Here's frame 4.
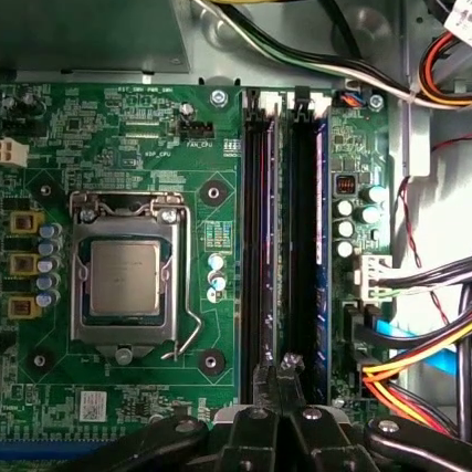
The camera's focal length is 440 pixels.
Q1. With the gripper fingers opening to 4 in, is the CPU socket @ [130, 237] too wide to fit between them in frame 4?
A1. No

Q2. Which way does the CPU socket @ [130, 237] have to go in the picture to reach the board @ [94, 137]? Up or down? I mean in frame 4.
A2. Up

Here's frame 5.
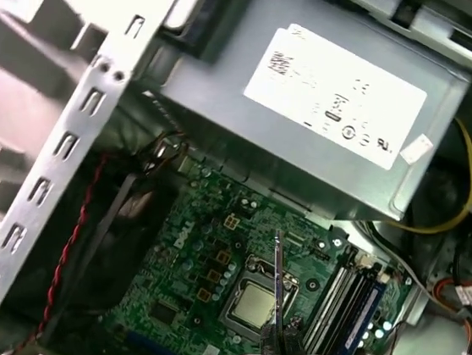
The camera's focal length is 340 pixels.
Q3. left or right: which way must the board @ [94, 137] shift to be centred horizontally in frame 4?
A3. Right

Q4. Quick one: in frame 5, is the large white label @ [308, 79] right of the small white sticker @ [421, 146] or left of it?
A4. Left

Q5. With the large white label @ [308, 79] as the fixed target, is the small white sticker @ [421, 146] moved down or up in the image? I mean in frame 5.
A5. Up

